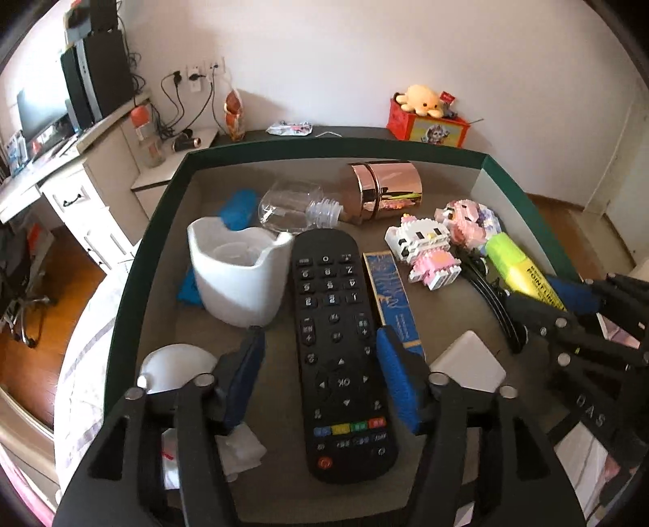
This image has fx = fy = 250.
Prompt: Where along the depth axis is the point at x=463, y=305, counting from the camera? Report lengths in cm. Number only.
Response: 15.1

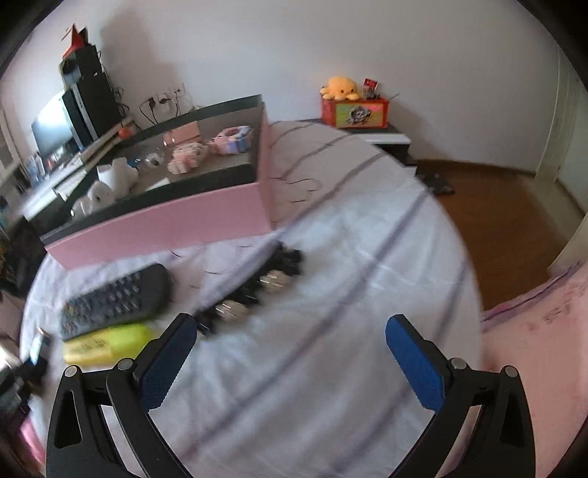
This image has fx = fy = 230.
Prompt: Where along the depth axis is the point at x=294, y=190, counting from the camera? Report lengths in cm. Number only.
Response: 19.8

